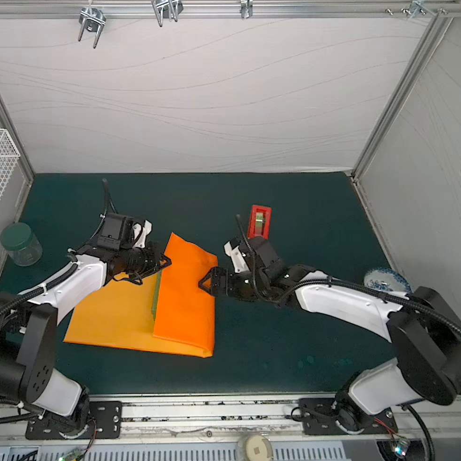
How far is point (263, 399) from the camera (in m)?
0.789
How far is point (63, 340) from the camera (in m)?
0.852
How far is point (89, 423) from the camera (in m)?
0.742
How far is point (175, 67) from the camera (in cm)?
95.7
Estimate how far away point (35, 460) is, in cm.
72.0
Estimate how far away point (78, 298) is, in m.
0.577
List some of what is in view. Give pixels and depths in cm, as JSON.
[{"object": "green lidded glass jar", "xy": [19, 240], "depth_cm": 93.1}, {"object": "metal bracket with bolts", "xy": [418, 7], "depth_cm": 78.8}]
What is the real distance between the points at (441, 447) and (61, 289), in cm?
84.8
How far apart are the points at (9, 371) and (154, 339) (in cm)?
37.2
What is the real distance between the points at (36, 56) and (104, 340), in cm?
77.8
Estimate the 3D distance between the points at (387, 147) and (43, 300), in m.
1.127
